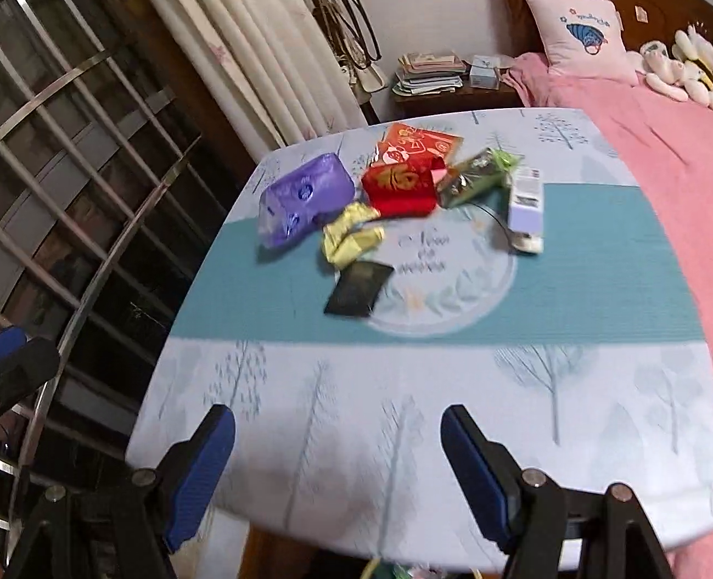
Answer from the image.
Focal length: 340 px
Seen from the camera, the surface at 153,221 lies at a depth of 0.67 m.
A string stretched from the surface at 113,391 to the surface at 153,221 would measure 0.39 m.
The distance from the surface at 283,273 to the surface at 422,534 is 0.33 m.
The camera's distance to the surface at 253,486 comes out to 0.26 m.
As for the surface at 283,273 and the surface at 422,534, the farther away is the surface at 283,273.
